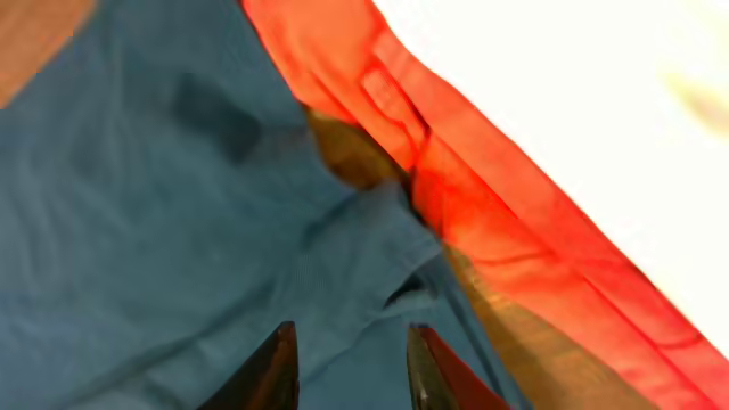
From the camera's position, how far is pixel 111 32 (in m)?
0.206

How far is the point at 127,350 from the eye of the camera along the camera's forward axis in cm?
24.4

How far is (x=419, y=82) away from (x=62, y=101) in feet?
0.746

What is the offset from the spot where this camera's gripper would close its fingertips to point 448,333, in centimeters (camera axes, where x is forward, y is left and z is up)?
(6.3, -3.8, -2.1)

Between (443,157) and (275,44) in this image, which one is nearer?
(443,157)

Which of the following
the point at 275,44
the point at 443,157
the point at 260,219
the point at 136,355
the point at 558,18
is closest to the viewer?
the point at 558,18

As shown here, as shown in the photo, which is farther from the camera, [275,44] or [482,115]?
[275,44]

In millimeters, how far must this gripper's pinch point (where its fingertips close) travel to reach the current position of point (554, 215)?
83

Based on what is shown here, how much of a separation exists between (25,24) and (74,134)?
0.072 meters

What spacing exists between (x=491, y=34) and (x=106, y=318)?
28.1cm

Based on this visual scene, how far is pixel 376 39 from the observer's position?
13.7 centimetres

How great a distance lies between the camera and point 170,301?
0.225 meters

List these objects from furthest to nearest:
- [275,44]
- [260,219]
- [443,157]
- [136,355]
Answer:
[136,355] > [260,219] > [275,44] > [443,157]

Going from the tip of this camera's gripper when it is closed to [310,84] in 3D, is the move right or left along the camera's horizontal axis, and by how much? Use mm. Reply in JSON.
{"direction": "left", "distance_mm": 22}

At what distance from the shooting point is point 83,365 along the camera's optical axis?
262 mm

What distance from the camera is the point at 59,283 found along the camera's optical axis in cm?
25.5

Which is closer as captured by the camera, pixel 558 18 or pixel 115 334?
pixel 558 18

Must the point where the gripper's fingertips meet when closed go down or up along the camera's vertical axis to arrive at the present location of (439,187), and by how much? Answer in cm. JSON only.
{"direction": "up", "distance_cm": 4.2}

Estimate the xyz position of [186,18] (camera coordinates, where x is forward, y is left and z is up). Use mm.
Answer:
(189, 90, 96)

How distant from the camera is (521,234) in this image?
138 millimetres

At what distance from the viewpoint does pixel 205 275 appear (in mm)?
212

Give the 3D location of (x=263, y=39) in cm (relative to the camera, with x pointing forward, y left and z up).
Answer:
(16.7, 4.4, 7.5)

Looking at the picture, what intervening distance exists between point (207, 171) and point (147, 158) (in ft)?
0.140

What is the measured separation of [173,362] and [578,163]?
0.815ft

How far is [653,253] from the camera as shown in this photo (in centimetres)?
11.8

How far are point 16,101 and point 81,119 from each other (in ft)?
0.189

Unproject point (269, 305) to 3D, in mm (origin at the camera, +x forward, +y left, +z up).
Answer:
(202, 50, -56)
